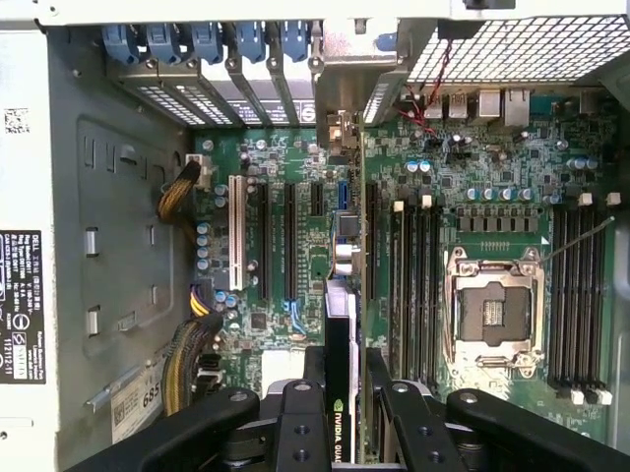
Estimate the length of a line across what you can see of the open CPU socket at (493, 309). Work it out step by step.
Physical size ≈ 8.2 cm
Endpoints: (493, 366), (494, 260)
Size in the image = √((494 − 493)² + (366 − 260)²) = 106 px
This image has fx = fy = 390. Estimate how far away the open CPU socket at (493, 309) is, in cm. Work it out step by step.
Depth = focal length × physical size ÷ size in the image = 390 × 8.2 ÷ 106 = 30.2 cm
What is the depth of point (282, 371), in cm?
30.3
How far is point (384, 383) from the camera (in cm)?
11.7
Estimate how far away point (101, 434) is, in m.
0.196
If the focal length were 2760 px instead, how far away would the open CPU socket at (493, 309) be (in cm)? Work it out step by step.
Depth = focal length × physical size ÷ size in the image = 2760 × 8.2 ÷ 106 = 213.5 cm
